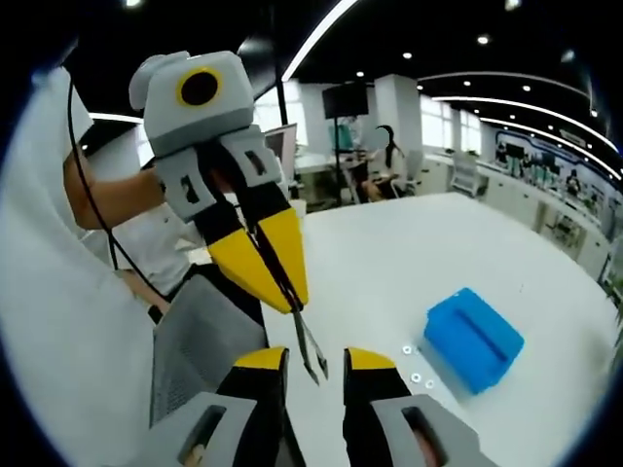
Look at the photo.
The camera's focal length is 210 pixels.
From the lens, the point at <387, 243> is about 0.565 metres away.
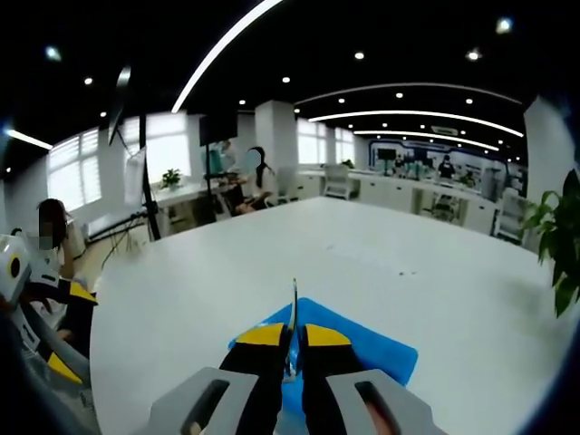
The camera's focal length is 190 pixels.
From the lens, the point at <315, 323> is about 0.232 metres away.
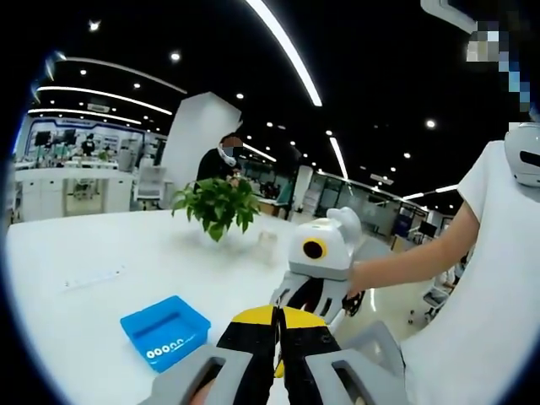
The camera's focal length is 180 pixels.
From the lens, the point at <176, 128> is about 2.854 metres away.
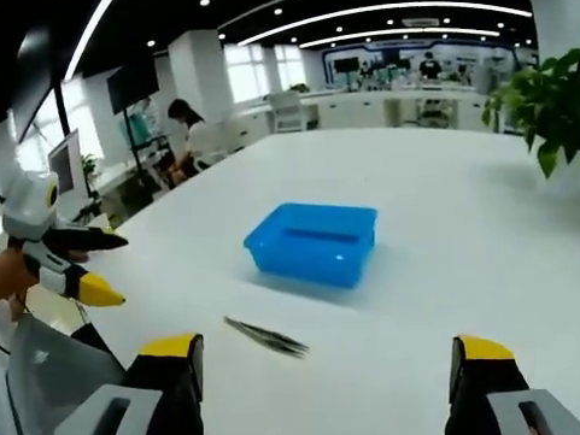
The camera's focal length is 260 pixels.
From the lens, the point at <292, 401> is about 0.198 metres away.
